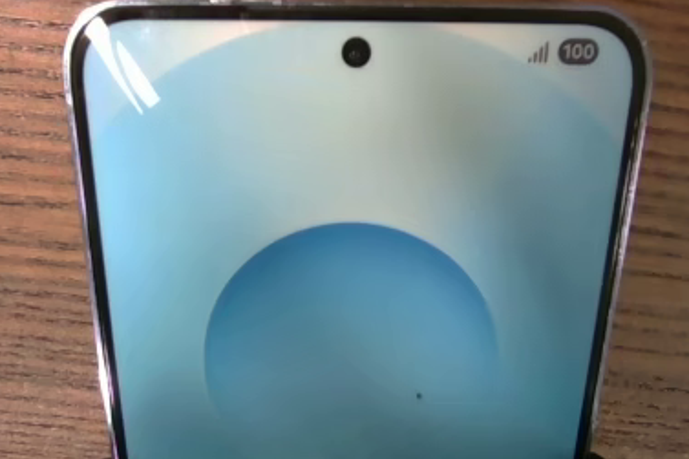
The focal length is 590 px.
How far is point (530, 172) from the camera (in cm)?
7.1
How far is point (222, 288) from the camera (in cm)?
7.4
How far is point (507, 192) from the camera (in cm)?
7.2
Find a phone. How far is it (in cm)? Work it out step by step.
Location: (359, 160)
Edge pixels: (94, 303), (611, 303)
Span in the image = 611 - 94 = 517 px
True span ≈ 6.7 cm
Distance from the camera = focal length × true span / span in the image = 590 × 6.7 / 517 = 7.6 cm
